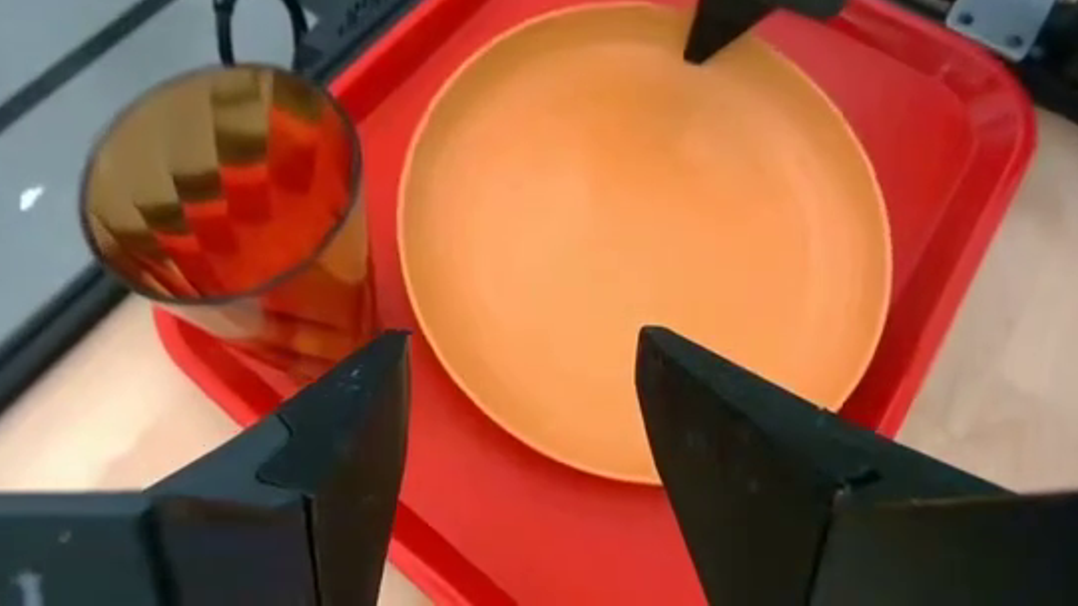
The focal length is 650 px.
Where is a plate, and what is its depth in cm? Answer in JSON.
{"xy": [640, 188], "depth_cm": 37.1}
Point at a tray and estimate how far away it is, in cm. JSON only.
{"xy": [568, 537], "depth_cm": 29.9}
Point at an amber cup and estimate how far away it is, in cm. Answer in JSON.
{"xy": [206, 144], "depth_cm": 24.8}
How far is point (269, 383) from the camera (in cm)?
33.4
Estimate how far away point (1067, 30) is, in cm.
39.0
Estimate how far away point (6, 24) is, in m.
1.530
